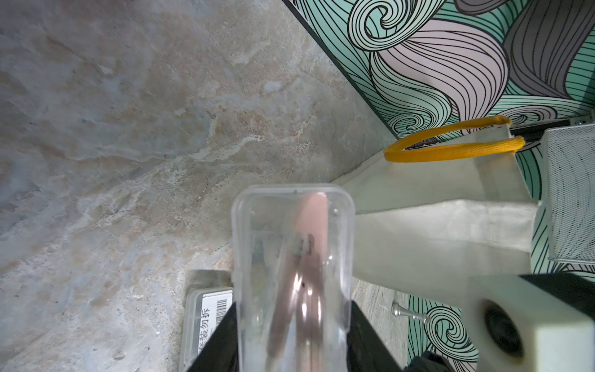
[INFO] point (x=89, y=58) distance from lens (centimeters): 15
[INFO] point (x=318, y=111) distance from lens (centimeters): 35
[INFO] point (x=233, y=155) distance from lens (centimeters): 23
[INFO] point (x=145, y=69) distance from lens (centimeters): 18
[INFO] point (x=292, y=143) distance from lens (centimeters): 30
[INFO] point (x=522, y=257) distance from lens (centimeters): 21
